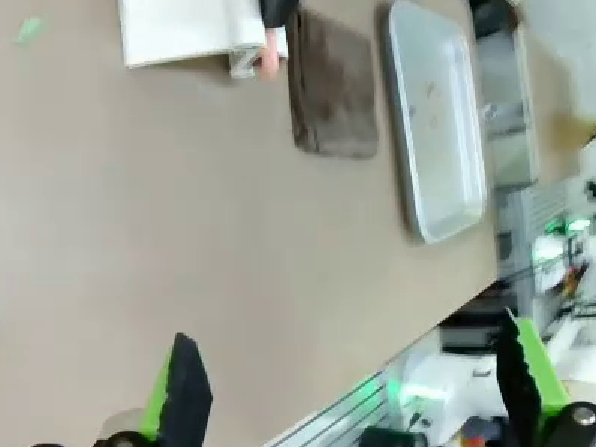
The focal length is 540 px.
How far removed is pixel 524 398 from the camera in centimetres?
11.0

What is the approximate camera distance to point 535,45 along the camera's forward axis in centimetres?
210.0

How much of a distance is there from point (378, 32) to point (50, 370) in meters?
0.61

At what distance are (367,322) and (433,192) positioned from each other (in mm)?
280

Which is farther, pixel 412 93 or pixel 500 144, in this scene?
pixel 500 144

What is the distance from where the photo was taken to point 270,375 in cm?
51.1

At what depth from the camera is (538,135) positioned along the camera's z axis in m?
1.97

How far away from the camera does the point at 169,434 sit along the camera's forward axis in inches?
4.38

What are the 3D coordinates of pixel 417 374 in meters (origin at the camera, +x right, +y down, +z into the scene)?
(0.226, 0.294, 1.000)

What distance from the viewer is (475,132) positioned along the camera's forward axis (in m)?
0.96

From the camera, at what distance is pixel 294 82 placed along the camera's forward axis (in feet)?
1.83

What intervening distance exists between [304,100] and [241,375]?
28.9 centimetres

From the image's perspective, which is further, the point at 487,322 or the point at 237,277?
the point at 487,322

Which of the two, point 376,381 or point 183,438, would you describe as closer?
point 183,438

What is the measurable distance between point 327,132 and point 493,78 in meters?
3.41

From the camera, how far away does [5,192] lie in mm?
320

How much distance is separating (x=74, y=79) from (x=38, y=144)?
0.06 meters

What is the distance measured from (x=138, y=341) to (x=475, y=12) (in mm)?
3701

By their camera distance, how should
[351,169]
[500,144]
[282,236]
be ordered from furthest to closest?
[500,144]
[351,169]
[282,236]

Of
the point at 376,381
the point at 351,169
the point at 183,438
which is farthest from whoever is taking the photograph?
the point at 376,381

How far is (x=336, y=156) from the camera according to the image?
0.62 metres

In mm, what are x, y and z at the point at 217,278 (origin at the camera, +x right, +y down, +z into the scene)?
(-71, 49, 469)

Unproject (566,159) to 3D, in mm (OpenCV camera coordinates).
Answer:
(1290, -306, 2367)
